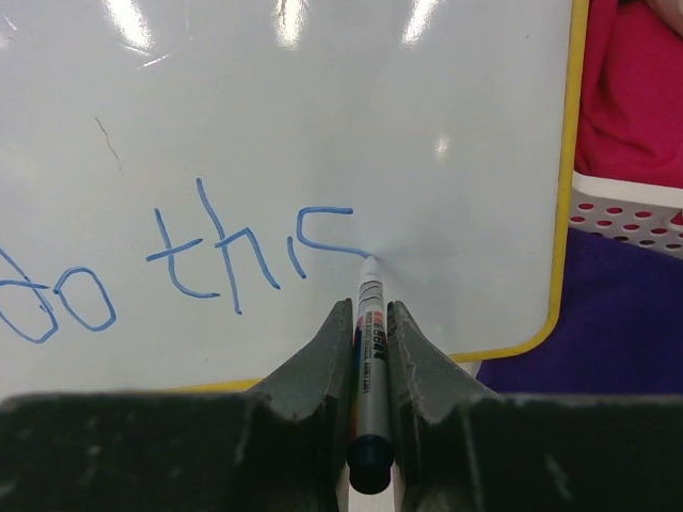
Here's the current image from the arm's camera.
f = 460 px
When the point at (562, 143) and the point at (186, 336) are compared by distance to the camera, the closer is the point at (562, 143).
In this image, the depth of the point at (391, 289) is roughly 228 millimetres.
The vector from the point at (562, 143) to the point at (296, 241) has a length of 126 millimetres.
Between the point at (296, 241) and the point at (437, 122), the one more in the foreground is the point at (437, 122).
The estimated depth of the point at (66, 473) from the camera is 33 millimetres.
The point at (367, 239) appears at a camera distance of 216 millimetres.
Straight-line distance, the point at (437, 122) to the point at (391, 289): 84 millimetres.
